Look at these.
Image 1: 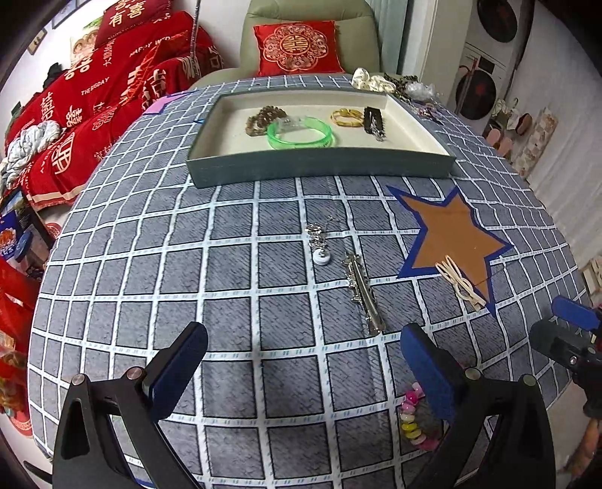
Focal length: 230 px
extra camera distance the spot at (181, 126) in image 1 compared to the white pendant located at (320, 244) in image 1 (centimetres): 12
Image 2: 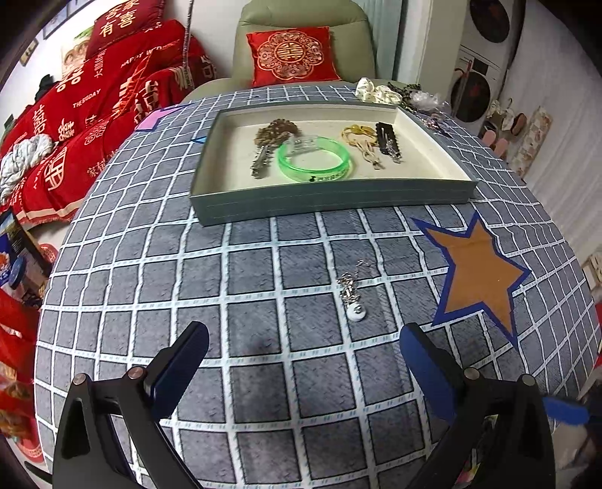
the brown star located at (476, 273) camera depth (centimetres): 17
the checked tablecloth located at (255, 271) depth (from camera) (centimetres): 17
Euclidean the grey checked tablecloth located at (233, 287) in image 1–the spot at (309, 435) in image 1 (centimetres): 11
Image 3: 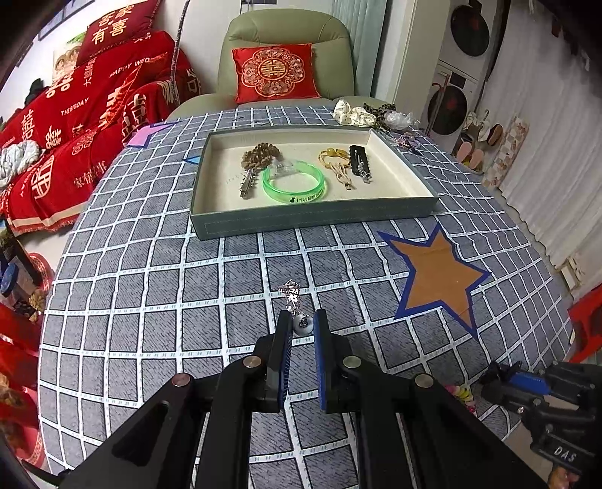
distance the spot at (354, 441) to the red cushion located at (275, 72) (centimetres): 126
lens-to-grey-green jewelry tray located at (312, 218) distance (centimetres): 24
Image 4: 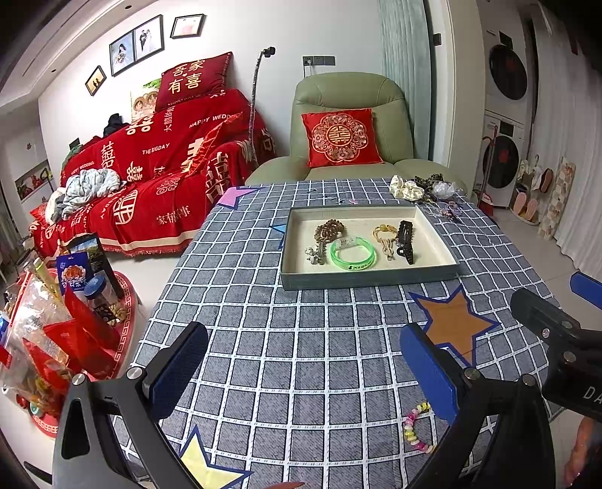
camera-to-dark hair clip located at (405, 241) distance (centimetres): 41
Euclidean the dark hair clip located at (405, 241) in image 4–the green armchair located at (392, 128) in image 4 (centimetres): 113
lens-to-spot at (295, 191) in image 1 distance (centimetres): 21
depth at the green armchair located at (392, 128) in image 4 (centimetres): 119
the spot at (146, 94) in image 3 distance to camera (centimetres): 59
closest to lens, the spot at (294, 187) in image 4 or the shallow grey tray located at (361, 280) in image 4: shallow grey tray located at (361, 280) in image 4
